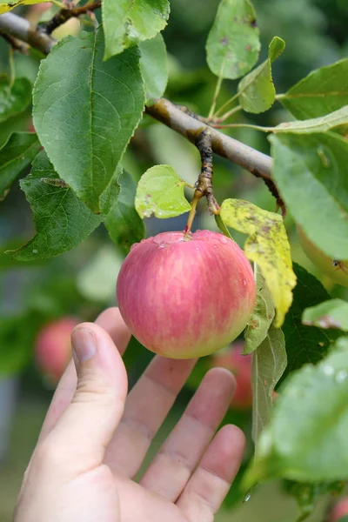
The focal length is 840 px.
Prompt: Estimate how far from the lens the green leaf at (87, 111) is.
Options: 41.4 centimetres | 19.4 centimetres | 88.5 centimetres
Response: 41.4 centimetres

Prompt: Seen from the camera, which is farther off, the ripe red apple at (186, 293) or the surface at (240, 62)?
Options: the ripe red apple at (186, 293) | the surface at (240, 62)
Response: the surface at (240, 62)

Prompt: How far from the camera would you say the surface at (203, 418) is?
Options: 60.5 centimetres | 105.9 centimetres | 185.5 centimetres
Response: 60.5 centimetres

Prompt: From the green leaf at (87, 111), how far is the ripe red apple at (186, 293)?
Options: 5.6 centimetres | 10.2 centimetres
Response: 10.2 centimetres

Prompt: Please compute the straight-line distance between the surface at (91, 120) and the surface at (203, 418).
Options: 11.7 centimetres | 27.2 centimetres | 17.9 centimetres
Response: 27.2 centimetres

